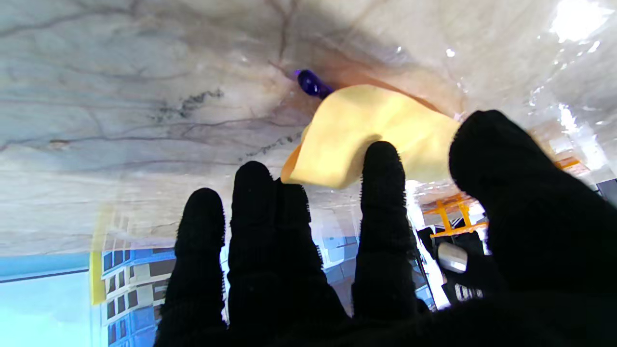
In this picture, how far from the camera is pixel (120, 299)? Its depth is about 13.3 in.
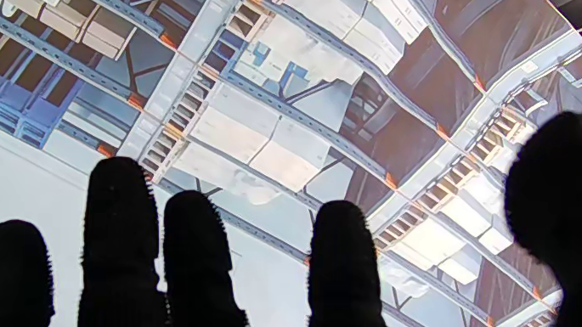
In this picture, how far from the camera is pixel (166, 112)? Its depth is about 21.0 in.
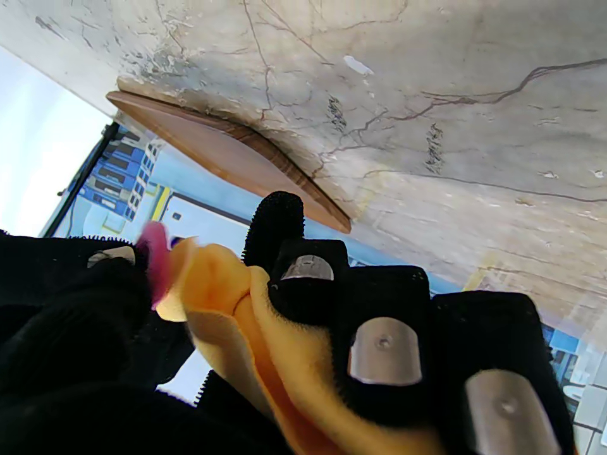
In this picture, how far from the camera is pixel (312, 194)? Its depth is about 13.6 in.
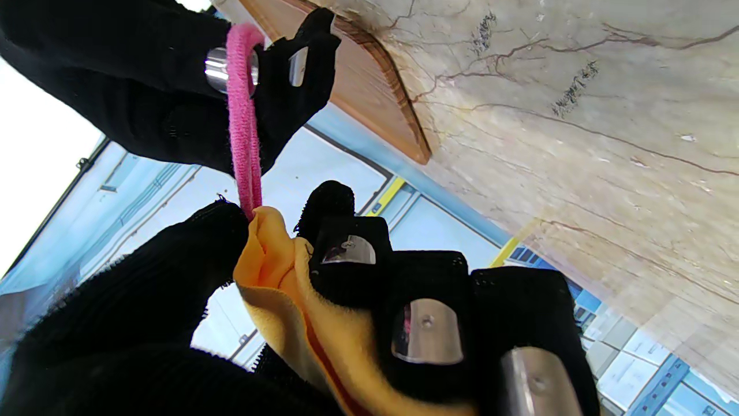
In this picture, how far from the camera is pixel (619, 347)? Its depth is about 14.6 in.
